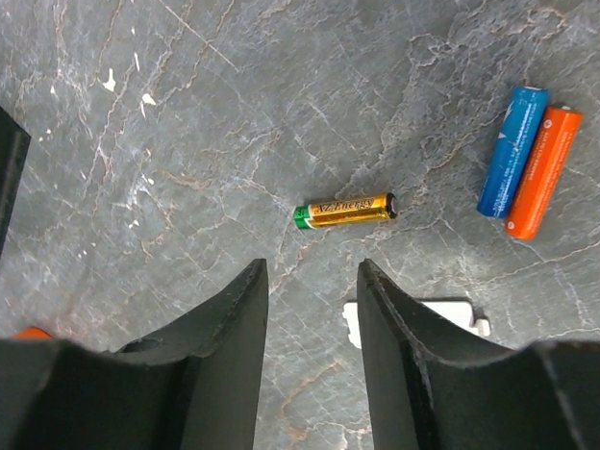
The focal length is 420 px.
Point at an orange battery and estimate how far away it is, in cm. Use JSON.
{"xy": [561, 118], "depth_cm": 12.1}
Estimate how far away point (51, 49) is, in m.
0.214
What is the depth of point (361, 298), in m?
0.133
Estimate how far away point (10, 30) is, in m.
0.222
